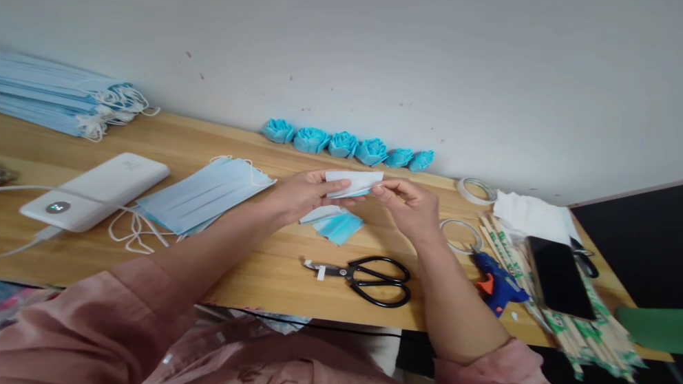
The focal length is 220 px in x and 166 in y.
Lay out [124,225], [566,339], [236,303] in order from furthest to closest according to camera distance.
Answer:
[566,339] > [124,225] > [236,303]

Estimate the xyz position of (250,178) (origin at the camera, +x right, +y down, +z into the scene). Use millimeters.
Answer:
(-150, -29, 347)

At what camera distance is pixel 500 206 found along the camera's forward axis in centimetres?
49.9

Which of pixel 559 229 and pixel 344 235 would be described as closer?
pixel 344 235

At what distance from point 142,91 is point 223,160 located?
24.8 centimetres

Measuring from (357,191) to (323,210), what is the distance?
94mm

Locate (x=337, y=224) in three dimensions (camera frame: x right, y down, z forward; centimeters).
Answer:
(-0.6, 6.8, 33.4)

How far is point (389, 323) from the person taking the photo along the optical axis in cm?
26.2

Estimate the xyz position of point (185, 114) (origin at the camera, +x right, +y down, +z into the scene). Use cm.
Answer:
(-30.2, -19.8, 41.8)

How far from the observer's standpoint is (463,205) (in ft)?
1.57

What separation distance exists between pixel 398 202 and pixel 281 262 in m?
0.18

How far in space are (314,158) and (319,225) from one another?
0.19 metres

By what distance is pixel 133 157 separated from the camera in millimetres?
283

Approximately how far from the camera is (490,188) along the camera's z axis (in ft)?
1.75

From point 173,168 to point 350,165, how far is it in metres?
0.31

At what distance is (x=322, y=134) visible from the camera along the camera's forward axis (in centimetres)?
44.7

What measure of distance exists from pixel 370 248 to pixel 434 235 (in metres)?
0.10

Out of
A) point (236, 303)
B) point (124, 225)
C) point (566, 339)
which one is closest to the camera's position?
point (236, 303)

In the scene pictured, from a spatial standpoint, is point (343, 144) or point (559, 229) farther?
point (559, 229)

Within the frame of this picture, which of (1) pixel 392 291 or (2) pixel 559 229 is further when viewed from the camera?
(2) pixel 559 229

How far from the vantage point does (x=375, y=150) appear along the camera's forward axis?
1.449 feet

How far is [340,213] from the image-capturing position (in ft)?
1.18

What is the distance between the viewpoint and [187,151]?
35.9 centimetres
